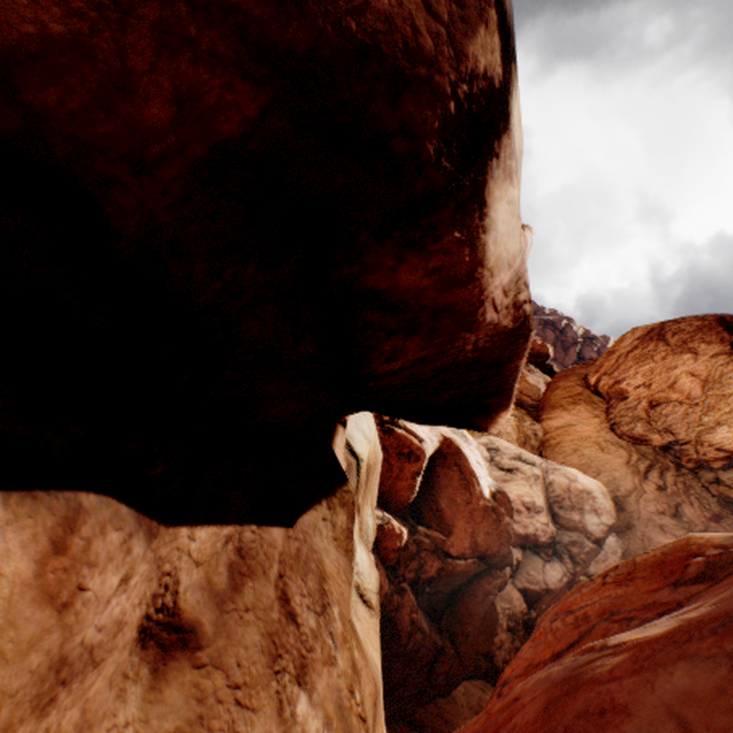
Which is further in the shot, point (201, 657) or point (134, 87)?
point (201, 657)

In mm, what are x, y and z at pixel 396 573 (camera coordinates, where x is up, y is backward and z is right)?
(-8105, -19732, 1141)

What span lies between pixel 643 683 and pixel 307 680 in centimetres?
260

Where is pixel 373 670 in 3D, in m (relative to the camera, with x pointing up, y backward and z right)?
(-2.91, -4.79, 0.07)

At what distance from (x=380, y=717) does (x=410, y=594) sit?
53.8 ft

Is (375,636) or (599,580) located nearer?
(375,636)

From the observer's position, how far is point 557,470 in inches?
1325

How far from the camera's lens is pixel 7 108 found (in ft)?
5.12

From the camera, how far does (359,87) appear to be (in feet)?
6.52

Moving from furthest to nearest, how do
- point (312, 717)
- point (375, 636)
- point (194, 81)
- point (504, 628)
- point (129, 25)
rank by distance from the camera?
point (504, 628) > point (375, 636) > point (312, 717) > point (194, 81) > point (129, 25)

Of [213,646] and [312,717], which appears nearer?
[213,646]

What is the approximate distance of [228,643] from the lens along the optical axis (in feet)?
10.6

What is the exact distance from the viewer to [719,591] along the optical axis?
24.8 feet

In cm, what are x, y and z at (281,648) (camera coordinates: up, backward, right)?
(-198, -351, -60)

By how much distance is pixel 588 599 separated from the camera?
33.9 feet

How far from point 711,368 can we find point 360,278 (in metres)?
38.9

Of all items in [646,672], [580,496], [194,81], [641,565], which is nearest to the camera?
[194,81]

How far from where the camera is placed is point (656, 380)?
121ft

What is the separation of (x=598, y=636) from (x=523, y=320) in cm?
759

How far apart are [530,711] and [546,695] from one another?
0.23m

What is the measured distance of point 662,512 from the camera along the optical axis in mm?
36504

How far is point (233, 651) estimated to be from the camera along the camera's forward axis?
10.6ft

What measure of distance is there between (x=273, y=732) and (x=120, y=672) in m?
1.13
